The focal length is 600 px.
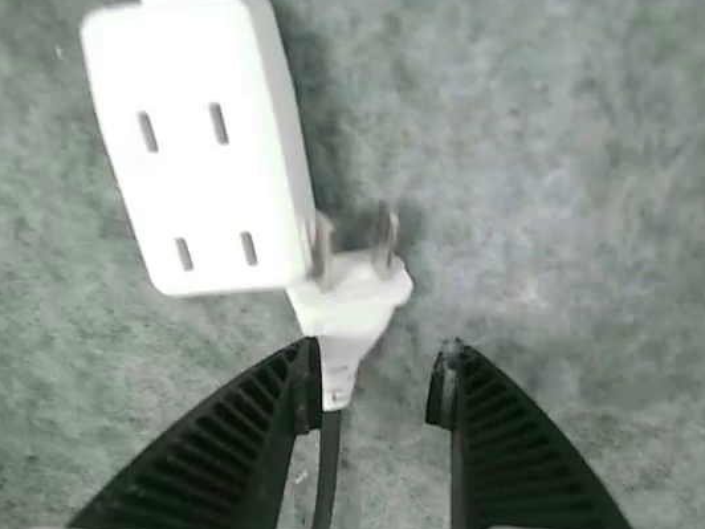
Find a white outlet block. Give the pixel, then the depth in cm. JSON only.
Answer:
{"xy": [191, 141], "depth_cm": 9.8}

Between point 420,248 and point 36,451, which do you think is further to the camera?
point 36,451

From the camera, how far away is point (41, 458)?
17.1 cm

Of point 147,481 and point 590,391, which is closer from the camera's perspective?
point 147,481

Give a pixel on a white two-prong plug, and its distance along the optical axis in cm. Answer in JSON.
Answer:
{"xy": [354, 298], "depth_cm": 12.0}

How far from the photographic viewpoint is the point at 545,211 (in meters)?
0.12

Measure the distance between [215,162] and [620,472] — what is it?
4.86 inches

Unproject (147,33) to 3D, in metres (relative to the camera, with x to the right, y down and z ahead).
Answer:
(-0.030, -0.034, 0.090)

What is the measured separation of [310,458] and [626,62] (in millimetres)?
119

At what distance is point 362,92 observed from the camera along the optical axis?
4.37 inches

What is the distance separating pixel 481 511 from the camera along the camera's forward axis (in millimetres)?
85

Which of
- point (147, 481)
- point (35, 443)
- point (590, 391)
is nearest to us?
point (147, 481)

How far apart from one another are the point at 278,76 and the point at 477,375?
0.219 feet

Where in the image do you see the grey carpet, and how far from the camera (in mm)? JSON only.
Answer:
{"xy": [596, 141], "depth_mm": 110}

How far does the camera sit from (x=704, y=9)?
9.7 centimetres

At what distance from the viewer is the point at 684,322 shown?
126 millimetres

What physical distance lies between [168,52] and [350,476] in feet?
0.38

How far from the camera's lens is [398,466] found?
0.514 feet

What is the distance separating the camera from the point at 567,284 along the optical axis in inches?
4.92

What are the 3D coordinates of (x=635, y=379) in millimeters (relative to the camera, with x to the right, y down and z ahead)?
(64, 26, 135)
